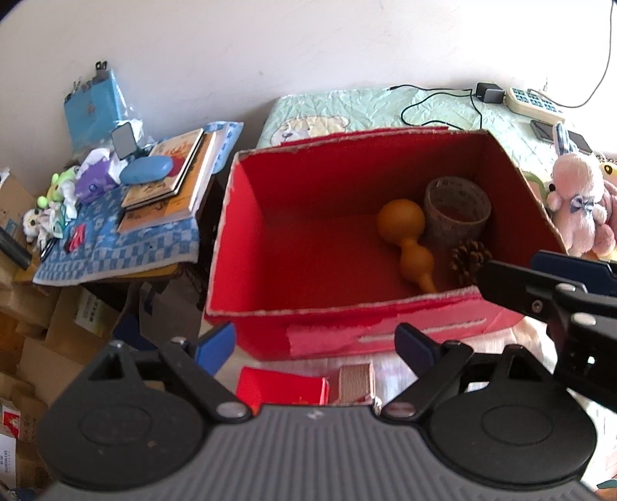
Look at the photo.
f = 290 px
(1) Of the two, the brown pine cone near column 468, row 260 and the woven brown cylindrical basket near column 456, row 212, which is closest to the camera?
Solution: The brown pine cone, I think.
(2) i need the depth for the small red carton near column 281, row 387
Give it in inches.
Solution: Roughly 9.4 in.
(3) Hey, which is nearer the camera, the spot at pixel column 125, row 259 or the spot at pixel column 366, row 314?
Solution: the spot at pixel column 366, row 314
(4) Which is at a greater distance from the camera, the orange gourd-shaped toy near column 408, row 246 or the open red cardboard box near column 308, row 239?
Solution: The open red cardboard box sits farther back.
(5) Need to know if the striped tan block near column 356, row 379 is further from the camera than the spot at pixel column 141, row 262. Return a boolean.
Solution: false
